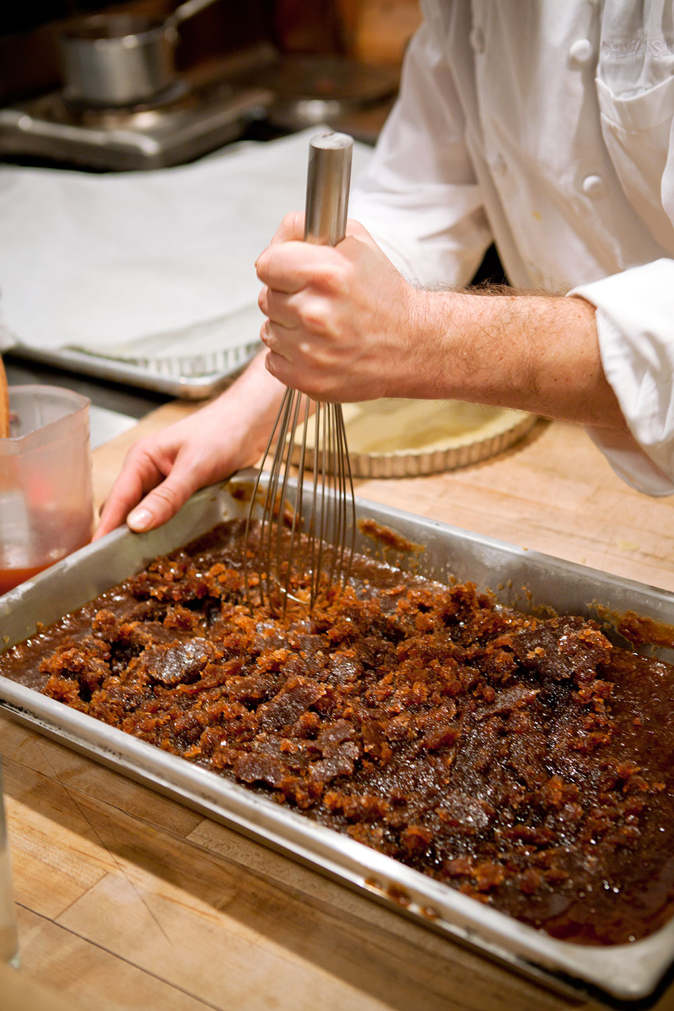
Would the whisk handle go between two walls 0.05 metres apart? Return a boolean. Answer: true
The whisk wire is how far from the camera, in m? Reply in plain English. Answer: It's 1.21 metres away.
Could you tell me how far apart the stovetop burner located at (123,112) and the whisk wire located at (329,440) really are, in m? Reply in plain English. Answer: 0.98 metres or so.
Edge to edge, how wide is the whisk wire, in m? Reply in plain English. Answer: Maybe 0.06 metres.
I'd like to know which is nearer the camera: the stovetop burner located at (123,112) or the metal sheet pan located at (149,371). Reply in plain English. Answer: Pretty sure it's the metal sheet pan.
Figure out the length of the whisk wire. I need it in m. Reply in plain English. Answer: around 0.39 metres
